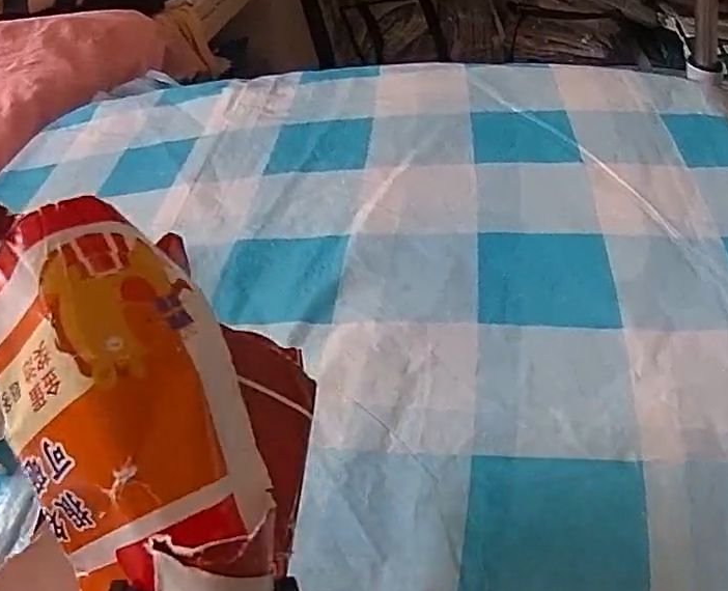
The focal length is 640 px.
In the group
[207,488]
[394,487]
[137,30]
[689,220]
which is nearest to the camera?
[207,488]

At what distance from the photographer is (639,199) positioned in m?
0.274

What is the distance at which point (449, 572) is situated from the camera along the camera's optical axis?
0.528 feet

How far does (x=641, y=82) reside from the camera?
0.358m

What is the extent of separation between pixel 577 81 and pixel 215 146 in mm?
224

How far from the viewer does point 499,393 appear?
20.6 centimetres

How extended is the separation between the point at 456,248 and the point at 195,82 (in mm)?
522

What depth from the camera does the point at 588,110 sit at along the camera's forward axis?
338 millimetres

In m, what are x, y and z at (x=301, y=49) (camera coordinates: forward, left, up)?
(1.202, 0.098, 0.491)

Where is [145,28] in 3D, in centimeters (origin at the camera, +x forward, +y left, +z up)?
(60.9, 20.7, 29.3)

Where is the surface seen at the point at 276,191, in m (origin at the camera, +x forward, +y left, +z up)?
(0.321, 0.042, 0.053)

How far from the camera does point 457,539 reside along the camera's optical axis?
169mm

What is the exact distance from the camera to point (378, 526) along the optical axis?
17.5 cm

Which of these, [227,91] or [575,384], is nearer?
[575,384]

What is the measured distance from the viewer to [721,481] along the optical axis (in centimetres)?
16.7

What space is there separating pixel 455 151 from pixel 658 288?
13.1 cm

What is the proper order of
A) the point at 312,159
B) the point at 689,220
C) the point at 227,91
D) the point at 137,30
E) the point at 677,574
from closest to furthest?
the point at 677,574, the point at 689,220, the point at 312,159, the point at 227,91, the point at 137,30

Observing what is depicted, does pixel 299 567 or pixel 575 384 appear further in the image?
pixel 575 384

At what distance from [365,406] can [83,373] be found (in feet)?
0.397

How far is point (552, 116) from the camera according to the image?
0.337 metres

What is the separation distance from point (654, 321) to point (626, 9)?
1.243 meters

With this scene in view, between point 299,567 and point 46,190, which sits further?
point 46,190

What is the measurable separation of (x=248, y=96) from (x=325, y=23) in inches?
36.24
